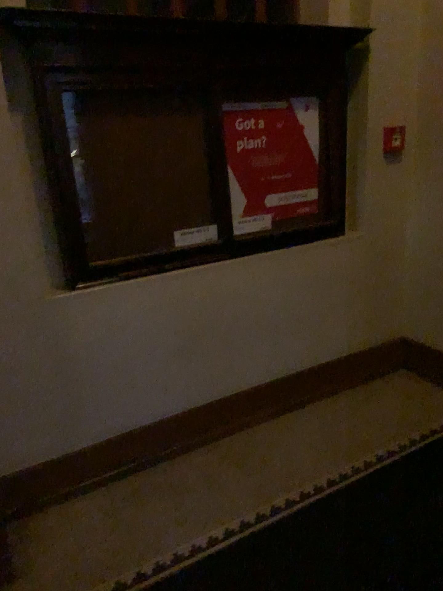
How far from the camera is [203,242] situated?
96.3 inches

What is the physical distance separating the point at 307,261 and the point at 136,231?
39.0 inches

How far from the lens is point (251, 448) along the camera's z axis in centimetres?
258

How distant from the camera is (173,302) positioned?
2383mm

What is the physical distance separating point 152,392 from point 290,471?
776 mm

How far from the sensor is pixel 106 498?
89.3 inches

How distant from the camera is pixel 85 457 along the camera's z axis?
2.31 meters

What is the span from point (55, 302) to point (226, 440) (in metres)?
1.20

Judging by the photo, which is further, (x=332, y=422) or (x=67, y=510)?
(x=332, y=422)

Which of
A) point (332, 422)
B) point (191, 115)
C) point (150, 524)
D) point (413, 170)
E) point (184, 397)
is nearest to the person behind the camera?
point (150, 524)

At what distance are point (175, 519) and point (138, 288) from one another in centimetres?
103

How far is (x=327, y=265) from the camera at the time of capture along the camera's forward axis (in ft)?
9.33

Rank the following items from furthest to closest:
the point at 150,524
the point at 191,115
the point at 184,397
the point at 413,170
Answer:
the point at 413,170, the point at 184,397, the point at 191,115, the point at 150,524

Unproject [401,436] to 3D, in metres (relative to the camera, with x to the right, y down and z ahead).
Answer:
(0.95, 0.78, 2.58)

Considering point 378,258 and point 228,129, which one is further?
point 378,258

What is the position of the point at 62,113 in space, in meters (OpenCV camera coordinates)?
(-0.65, -0.72, 2.01)

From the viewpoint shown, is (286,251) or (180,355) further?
(286,251)

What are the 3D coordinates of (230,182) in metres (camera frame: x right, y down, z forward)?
(0.05, -0.54, 2.50)

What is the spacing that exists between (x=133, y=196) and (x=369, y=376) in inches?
75.6

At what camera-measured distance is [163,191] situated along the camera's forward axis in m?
2.36

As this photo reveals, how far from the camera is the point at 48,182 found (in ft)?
6.90

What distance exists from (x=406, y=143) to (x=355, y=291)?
3.05 ft

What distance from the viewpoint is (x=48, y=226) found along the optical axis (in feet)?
7.02
